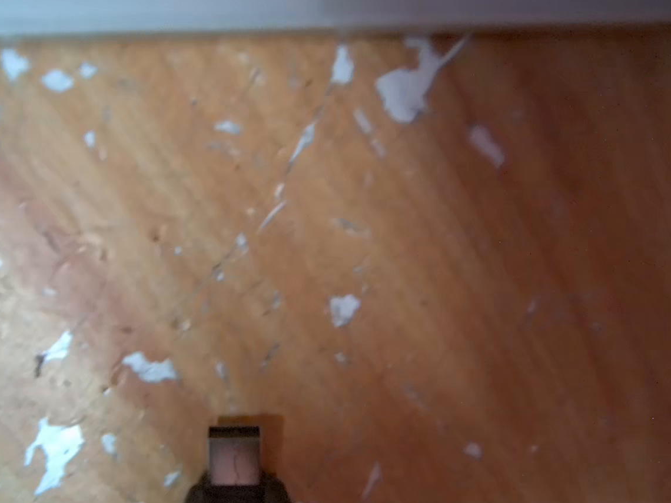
Prompt: What's the z-distance of point (421,13) from the camera?
1: 9 cm
2: 18 cm
Response: 1

Prompt: Is point (203,276) more distant from the camera than 20 cm?
1: No
2: Yes
Response: 1

Prompt: How far back from the lens is point (595,195)?
1: 11 cm
2: 7 cm
3: 17 cm
4: 26 cm
Response: 1

Prompt: Say the depth of point (332,257).
1: 9 cm
2: 37 cm
3: 4 cm
4: 18 cm
Response: 1

Prompt: What's the camera depth reading for point (560,47)?
1: 20 cm
2: 10 cm
Response: 2

